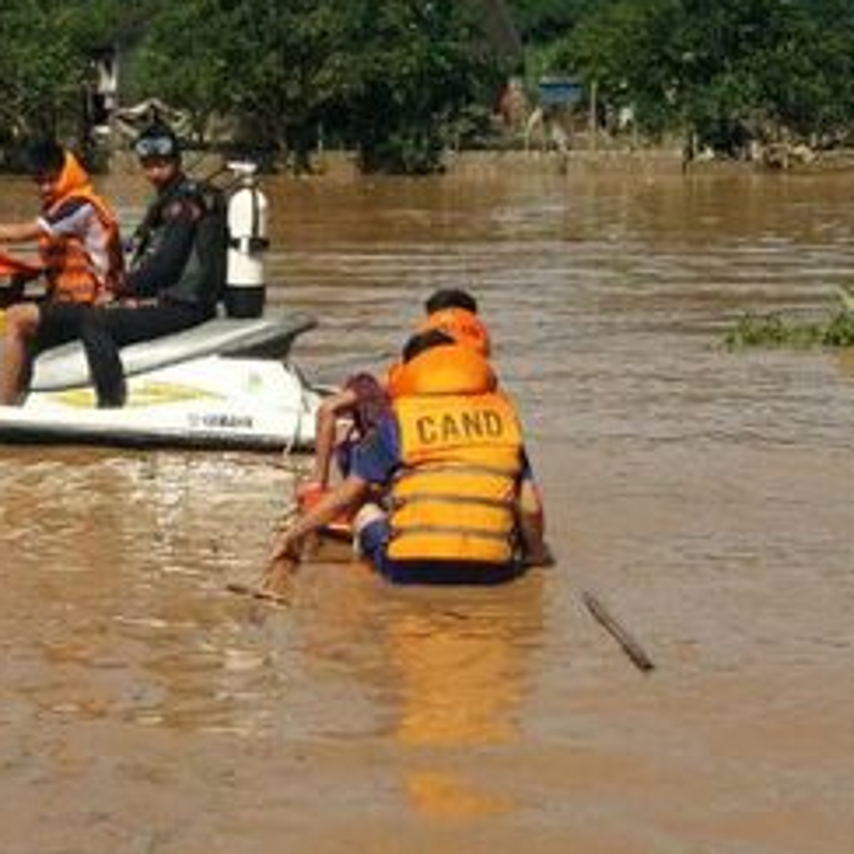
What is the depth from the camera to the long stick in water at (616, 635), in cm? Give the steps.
Opposite edges: (581, 591), (653, 673)
Actual size parallel to the image plane ≈ 35.8 cm
Size in the image = √((653 − 581)² + (673 − 591)²) = 109 px
Focal length ≈ 2100 px
Distance from the camera = focal length × actual size ÷ size in the image = 2100 × 35.8 ÷ 109 = 689.7 cm
